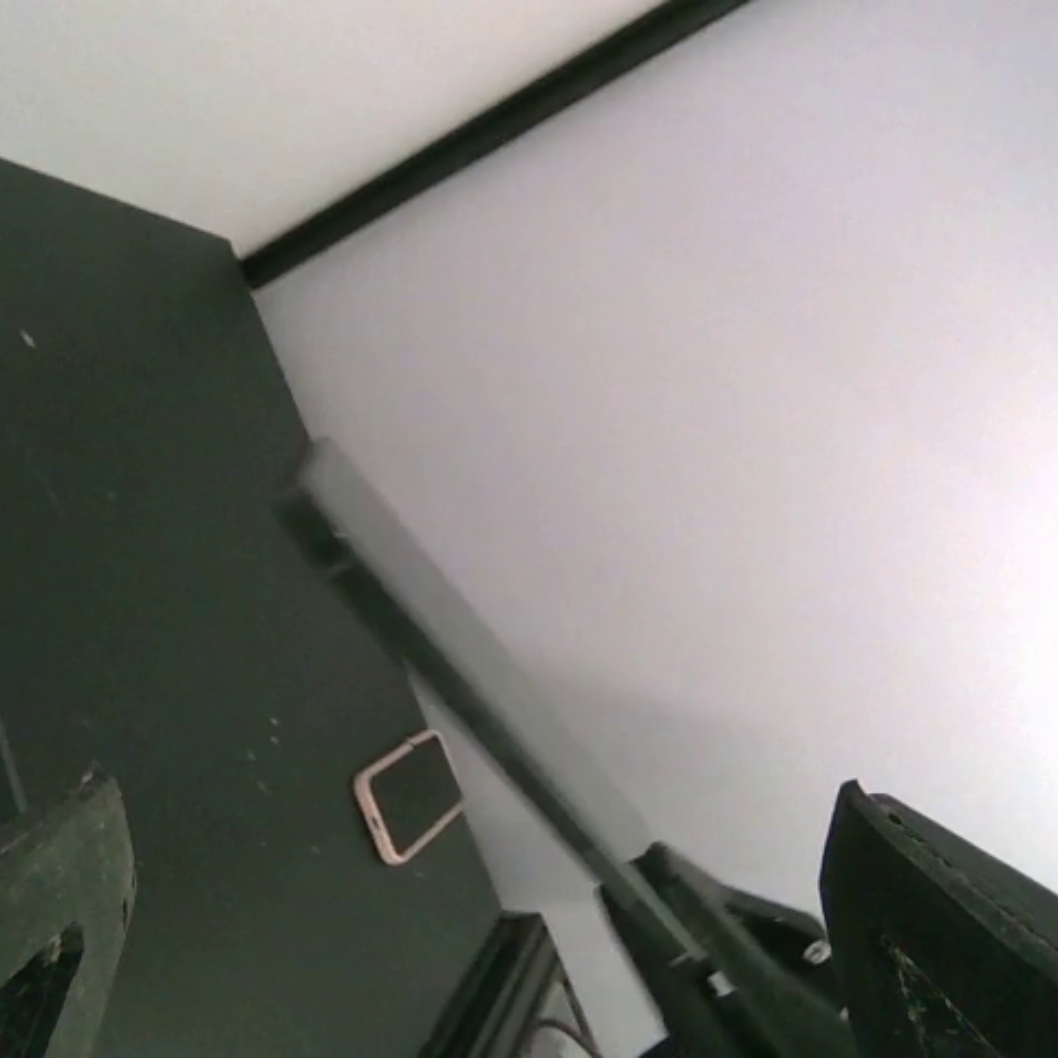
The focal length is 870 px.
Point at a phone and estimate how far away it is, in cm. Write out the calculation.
Position in the image: (408, 792)
Endpoints: (389, 754), (432, 838)
Apparent size = √((432 - 389)² + (838 - 754)²) = 94 px
Physical size ≈ 8.2 cm
Distance = focal length × physical size / apparent size = 870 × 8.2 / 94 = 75.9 cm
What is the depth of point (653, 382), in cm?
78.9
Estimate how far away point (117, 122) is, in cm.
60.1
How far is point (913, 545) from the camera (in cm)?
73.2
